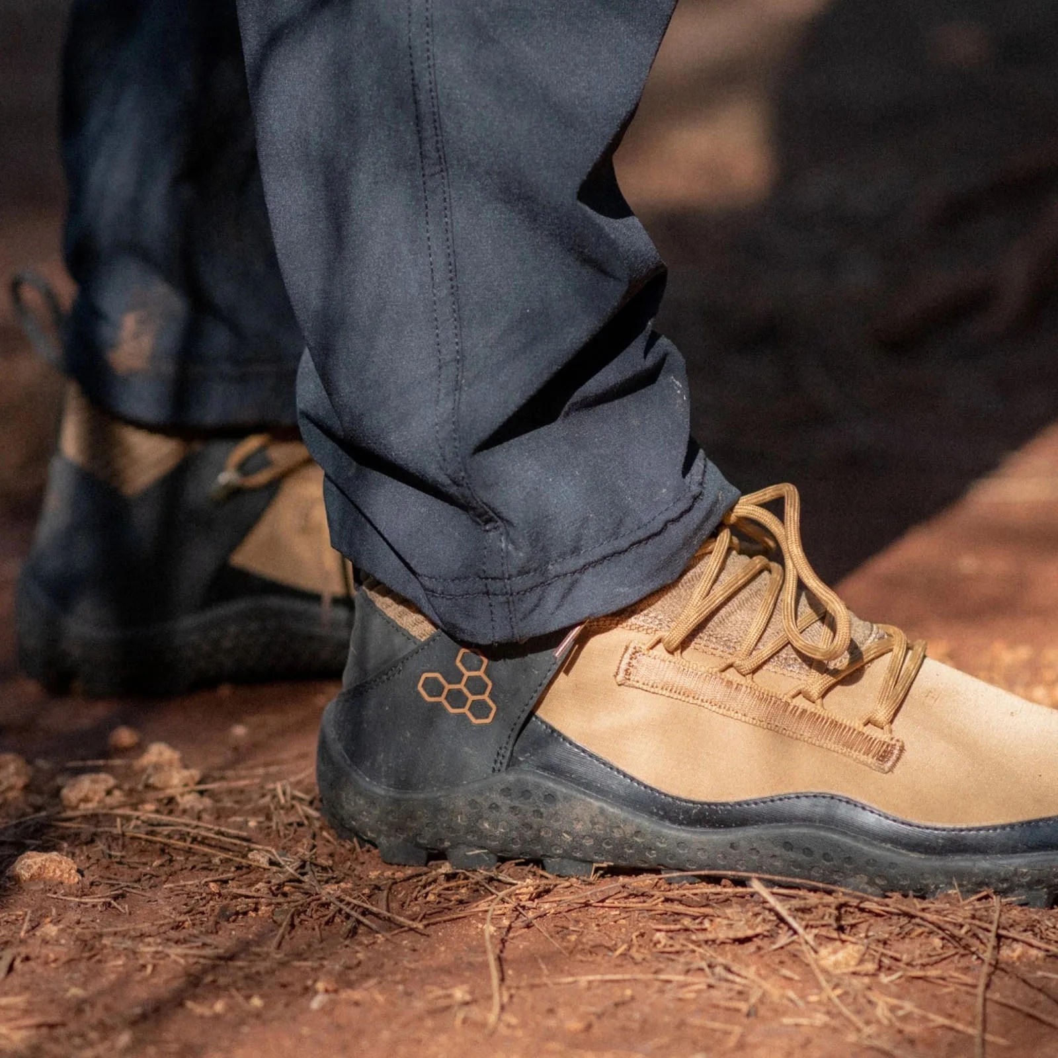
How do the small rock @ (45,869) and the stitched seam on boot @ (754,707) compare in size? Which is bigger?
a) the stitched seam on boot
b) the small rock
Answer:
a
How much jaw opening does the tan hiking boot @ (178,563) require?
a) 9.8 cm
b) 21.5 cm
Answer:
a
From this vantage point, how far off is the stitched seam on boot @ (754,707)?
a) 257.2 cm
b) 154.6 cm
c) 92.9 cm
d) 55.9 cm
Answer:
d
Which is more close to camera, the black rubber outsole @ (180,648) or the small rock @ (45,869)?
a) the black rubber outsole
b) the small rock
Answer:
b
